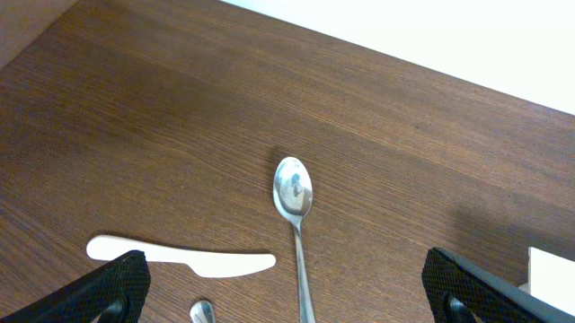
Depth-wise, along the approach, the white knife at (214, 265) lies in front of the fingers by 134 millimeters.
Depth-wise, along the approach, the spoon at (292, 182) lies in front of the fingers by 186 millimeters.
Relative to the end effector, the white knife falls on the left.
The arm's lateral step to align the jaws with the spoon at (292, 182) is 4 millimeters to the right.
